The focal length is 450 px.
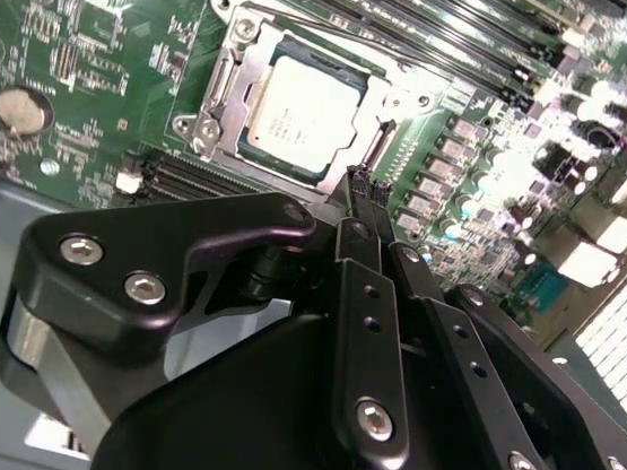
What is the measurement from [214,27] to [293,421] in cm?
16.7

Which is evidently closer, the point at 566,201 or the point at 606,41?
the point at 606,41

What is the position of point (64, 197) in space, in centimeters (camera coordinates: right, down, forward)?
(-12.3, -1.9, 22.3)

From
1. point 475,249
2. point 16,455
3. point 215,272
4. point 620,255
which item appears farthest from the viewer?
point 475,249

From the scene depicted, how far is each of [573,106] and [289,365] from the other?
0.185m

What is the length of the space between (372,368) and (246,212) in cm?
4.8

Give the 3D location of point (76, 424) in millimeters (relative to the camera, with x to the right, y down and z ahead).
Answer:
(-36, 29, 69)

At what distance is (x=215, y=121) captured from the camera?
0.198 metres

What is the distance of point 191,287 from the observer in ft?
0.315

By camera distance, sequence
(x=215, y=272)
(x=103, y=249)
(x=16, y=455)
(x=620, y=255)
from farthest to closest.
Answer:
(x=620, y=255) > (x=16, y=455) > (x=215, y=272) > (x=103, y=249)

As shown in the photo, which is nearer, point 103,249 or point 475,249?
point 103,249

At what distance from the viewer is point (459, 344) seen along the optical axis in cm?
9.1

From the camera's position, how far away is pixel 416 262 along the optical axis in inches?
5.00

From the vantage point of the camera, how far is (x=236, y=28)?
0.179 metres

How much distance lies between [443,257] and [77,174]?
7.41 inches

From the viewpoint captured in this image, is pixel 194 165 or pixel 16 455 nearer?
pixel 16 455

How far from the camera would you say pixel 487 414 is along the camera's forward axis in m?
0.074

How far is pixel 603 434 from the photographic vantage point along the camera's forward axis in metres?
0.086

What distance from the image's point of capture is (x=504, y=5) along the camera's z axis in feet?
0.578

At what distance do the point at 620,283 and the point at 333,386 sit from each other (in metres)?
0.192

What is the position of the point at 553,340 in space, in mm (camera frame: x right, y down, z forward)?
(123, 54, 227)

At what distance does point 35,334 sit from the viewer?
0.240 feet

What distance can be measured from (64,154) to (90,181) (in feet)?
0.055
